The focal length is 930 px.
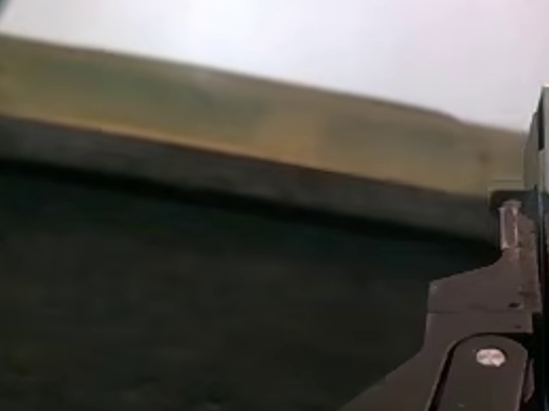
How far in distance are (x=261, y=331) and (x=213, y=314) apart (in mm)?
19

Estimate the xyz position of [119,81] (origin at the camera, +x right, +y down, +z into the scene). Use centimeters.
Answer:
(-5.9, -4.9, 39.1)

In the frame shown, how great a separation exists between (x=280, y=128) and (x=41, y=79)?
99mm

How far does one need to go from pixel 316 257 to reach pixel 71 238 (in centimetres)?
9.0

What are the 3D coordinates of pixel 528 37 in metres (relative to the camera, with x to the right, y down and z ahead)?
(0.130, -0.087, 0.460)

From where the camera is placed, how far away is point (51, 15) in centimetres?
47.8

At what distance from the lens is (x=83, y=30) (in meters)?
0.470

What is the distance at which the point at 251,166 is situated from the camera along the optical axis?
357 millimetres

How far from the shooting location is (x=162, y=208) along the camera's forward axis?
0.360 metres

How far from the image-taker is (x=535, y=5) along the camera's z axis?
474 millimetres

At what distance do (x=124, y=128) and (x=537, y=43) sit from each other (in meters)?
0.212

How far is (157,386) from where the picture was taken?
0.311 m

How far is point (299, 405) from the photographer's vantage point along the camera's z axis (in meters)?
0.297

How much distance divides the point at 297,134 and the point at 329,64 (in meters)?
0.093

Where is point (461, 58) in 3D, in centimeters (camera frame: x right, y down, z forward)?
(9.2, -7.3, 45.0)

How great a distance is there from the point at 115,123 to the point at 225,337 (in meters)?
0.105

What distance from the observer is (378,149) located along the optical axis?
358 mm

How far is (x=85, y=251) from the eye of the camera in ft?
1.155
